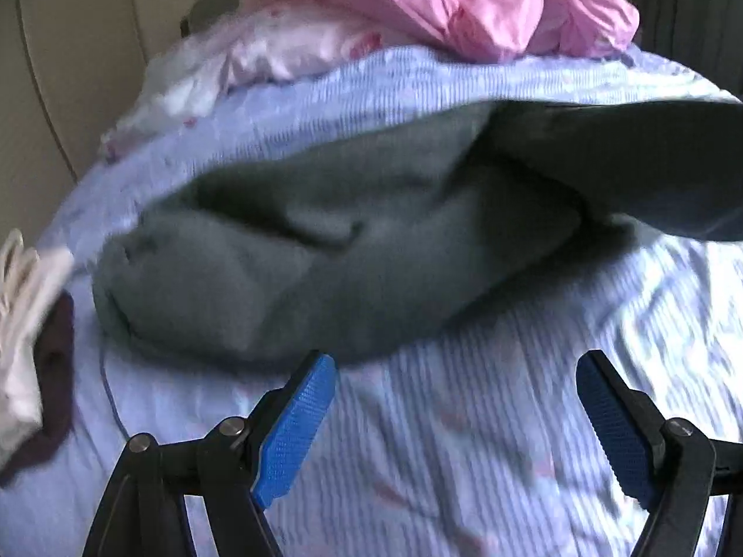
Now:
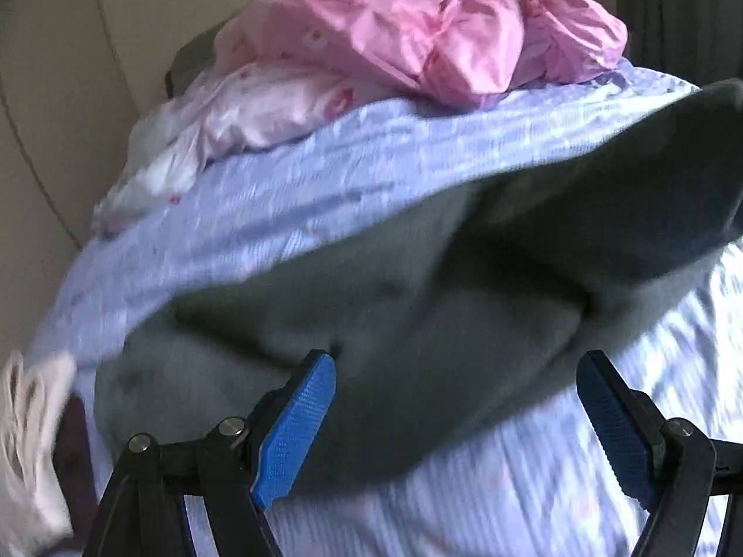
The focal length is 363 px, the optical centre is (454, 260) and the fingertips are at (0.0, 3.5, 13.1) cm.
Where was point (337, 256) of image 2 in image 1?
[365, 146]
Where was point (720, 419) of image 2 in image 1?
[714, 329]
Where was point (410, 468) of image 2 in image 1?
[421, 333]
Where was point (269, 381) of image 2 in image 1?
[289, 252]
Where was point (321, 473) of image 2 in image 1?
[329, 339]
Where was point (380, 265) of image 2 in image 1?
[406, 159]
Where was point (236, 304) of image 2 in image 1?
[266, 177]
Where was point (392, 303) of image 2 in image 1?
[413, 194]
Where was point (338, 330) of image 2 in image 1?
[360, 212]
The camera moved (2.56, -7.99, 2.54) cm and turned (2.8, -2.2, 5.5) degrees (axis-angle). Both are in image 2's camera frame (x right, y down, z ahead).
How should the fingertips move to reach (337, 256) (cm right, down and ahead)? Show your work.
Same point in image 1: (365, 146)
Lens distortion: too large to triangulate
Estimated depth ~ 29.9 cm
Right of the camera ~ -10.1 cm
Down from the camera ~ -0.4 cm
From the fingertips = (right, down, depth) - fingertips = (-10.1, -0.4, 29.9) - (0.0, 3.5, 13.1) = (-10.1, -3.9, 16.8) cm
Would the fingertips close on that exact spot? no
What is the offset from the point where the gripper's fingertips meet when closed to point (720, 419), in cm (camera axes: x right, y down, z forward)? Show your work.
Same point in image 1: (714, 329)
Lens distortion: too large to triangulate
Estimated depth ~ 21.5 cm
Right of the camera ~ 21.6 cm
Down from the camera ~ 12.9 cm
From the fingertips = (right, down, depth) - fingertips = (21.6, 12.9, 21.5) - (0.0, 3.5, 13.1) = (21.6, 9.4, 8.4) cm
Would the fingertips close on that exact spot? no
